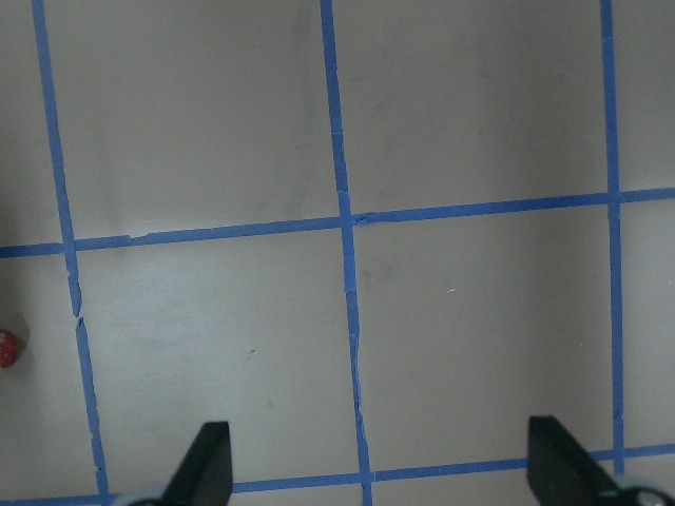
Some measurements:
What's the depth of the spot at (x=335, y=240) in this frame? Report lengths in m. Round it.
About 0.43m.

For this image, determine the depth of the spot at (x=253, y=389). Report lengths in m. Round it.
Maybe 0.45m.

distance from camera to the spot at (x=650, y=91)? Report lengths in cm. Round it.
Roughly 42cm.

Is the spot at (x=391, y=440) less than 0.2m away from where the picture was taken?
Nope.

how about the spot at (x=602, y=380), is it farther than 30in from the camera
Nope.

